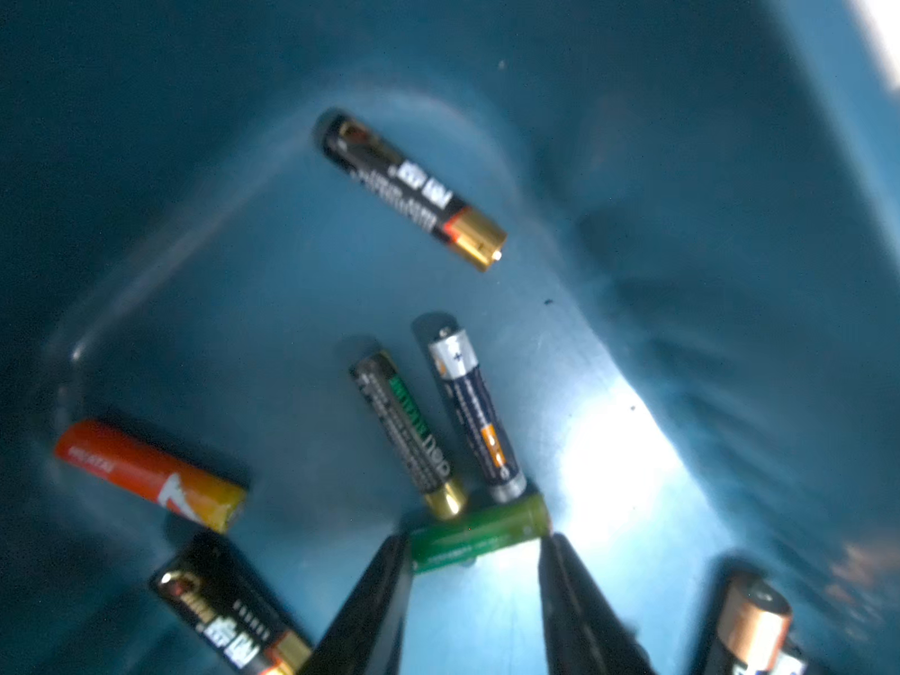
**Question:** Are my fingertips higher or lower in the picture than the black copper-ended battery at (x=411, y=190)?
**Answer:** The fingertips are lower in the picture.

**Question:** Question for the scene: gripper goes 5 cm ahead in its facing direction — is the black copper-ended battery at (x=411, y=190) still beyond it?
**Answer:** No

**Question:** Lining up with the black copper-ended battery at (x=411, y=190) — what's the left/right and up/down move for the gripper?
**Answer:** Move 1.7 cm left and 7.8 cm up to align with the black copper-ended battery at (x=411, y=190).

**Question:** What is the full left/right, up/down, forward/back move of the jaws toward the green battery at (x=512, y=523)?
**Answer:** 0.7 cm right, 0.6 cm up and 0.3 cm forward.

